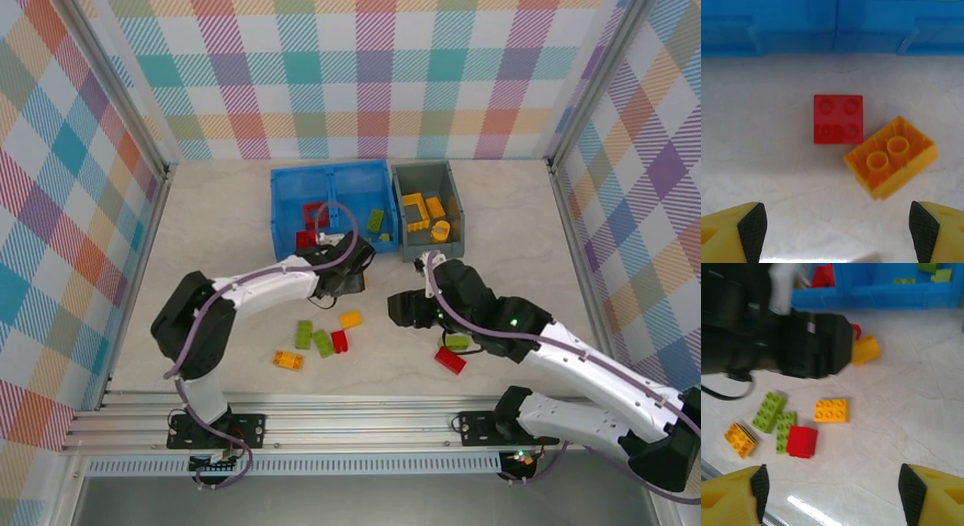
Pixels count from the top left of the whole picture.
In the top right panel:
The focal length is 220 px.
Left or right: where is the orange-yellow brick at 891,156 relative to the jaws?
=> Right.
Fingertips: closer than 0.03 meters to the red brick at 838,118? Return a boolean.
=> False
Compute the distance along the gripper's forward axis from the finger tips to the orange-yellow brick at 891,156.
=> 4.4 centimeters.
